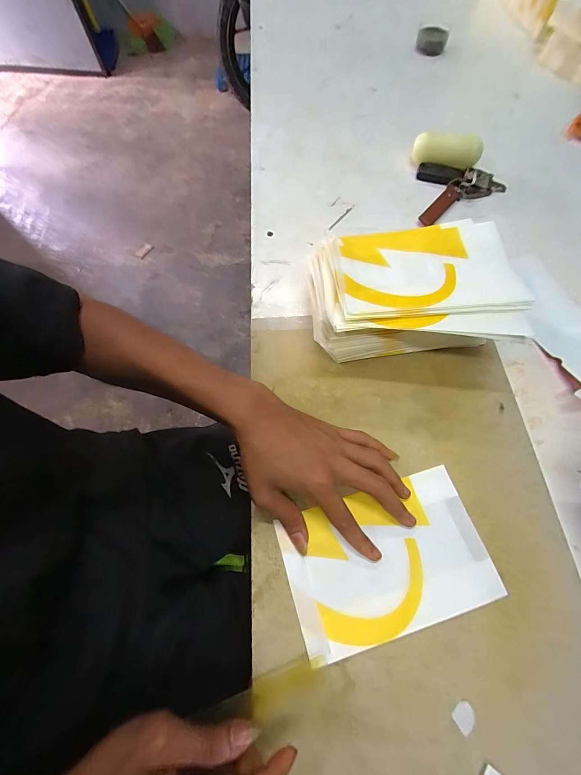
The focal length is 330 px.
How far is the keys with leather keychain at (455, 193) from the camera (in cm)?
47.1
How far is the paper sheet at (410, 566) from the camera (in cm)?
29.3
